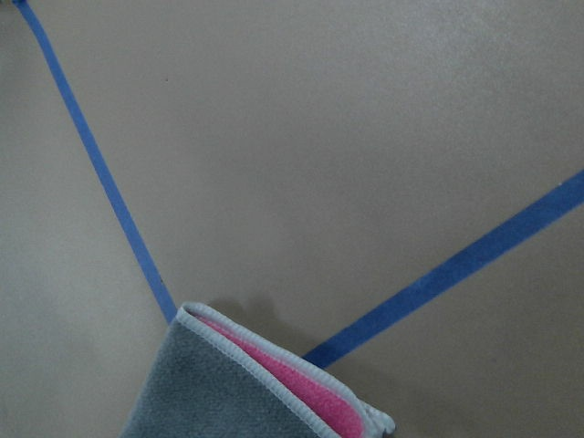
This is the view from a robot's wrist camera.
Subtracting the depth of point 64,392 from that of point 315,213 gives -69 millimetres.
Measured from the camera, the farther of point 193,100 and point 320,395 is point 193,100.
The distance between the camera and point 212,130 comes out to 237 millimetres.
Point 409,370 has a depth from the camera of 178 millimetres.
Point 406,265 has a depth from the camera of 182 millimetres.
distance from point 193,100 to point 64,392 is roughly 206 millimetres
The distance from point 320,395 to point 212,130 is 149 millimetres.
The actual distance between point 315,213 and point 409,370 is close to 81 millimetres.
